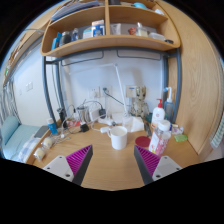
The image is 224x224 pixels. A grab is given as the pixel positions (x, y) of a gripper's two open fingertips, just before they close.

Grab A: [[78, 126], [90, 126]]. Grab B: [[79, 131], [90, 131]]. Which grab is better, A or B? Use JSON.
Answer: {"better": "A", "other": "misses"}

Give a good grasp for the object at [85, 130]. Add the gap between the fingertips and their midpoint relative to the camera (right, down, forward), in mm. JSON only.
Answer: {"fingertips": [[79, 128], [89, 125]], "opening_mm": 68, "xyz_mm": [-178, 99, 526]}

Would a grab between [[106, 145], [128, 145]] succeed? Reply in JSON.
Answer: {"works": false, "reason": "misses"}

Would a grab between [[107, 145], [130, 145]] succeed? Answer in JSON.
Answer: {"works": false, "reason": "misses"}

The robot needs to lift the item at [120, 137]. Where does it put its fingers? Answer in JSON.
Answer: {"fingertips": [[108, 136], [128, 135]]}

